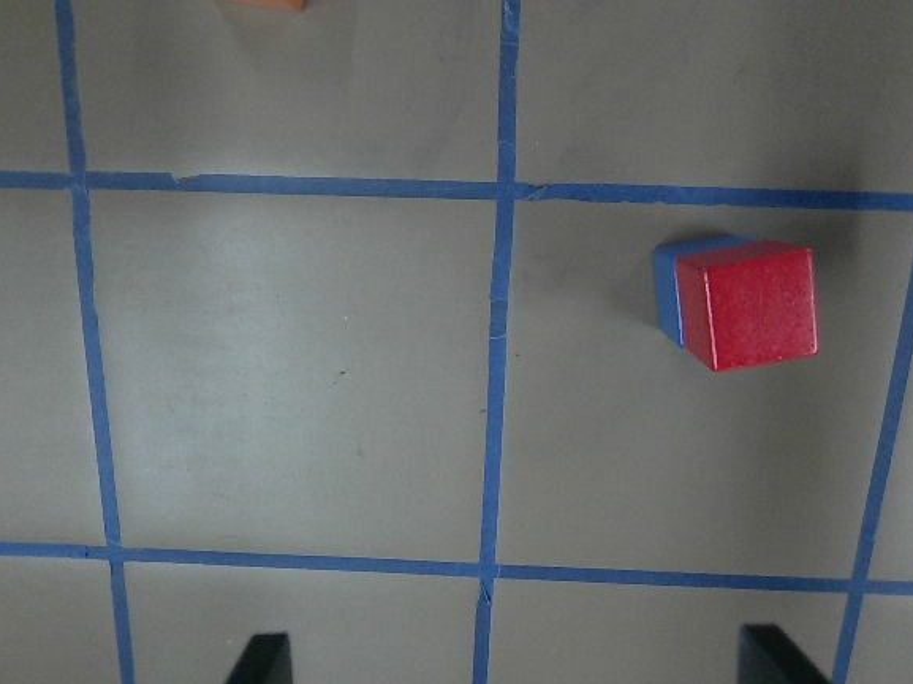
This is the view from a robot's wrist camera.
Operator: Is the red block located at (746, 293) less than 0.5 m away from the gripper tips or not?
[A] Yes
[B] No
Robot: A
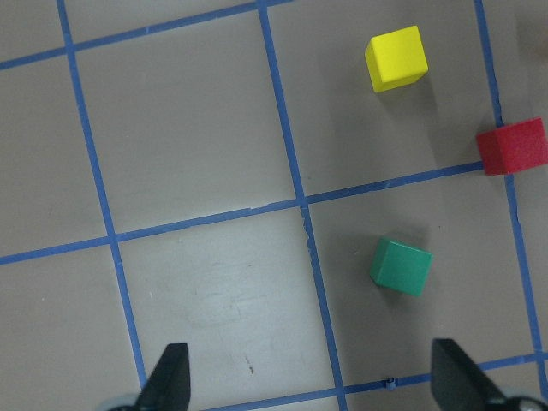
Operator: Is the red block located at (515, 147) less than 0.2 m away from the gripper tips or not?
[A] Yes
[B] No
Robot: B
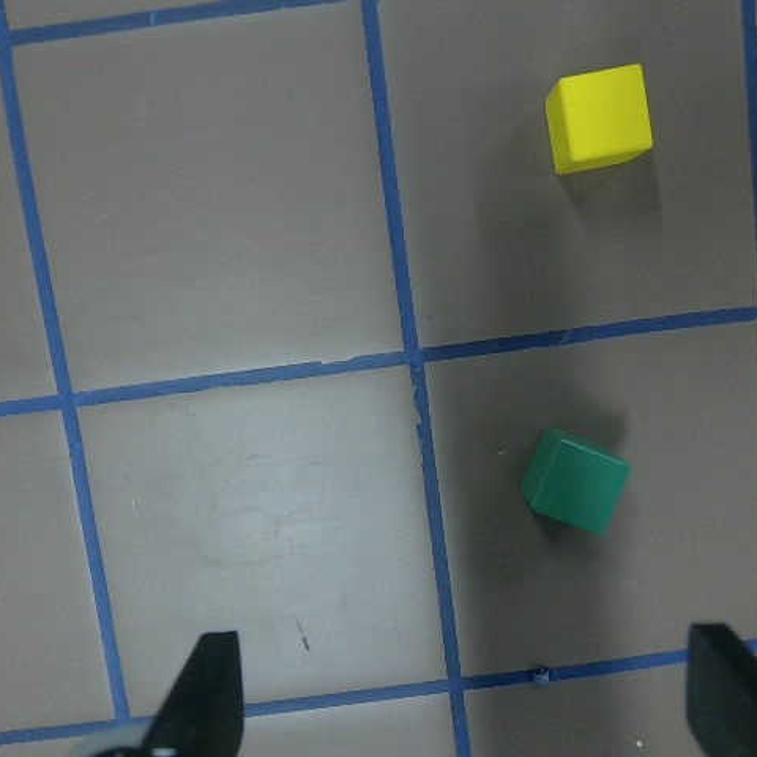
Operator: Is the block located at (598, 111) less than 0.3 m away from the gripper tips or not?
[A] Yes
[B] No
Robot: B
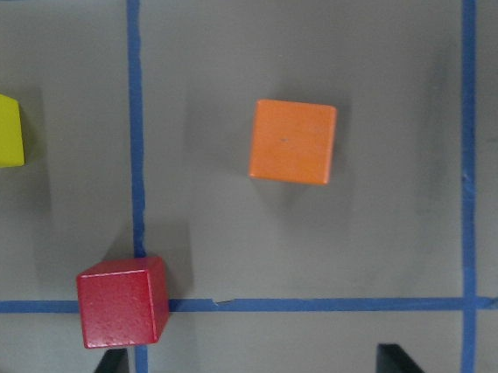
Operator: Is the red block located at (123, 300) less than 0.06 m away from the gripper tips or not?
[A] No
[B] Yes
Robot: A
